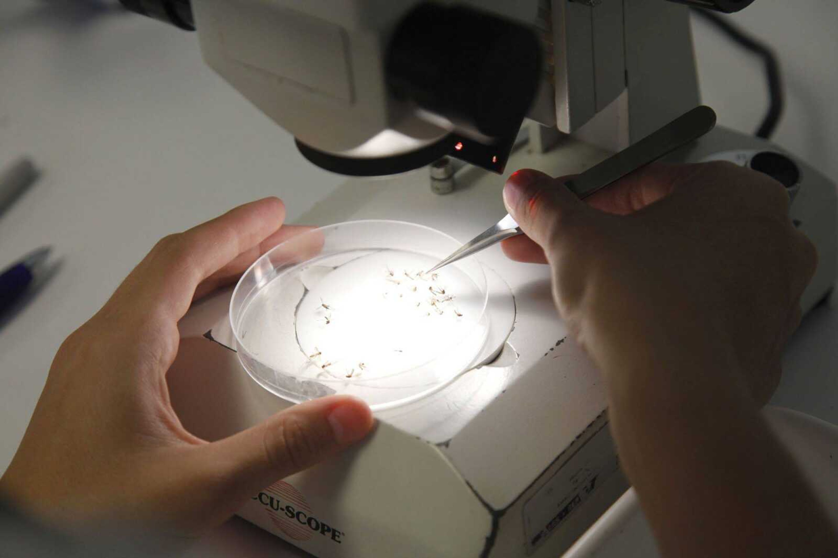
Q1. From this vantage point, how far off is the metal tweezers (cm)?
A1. 44.9 centimeters

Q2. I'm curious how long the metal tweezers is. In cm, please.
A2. 11.3 centimeters

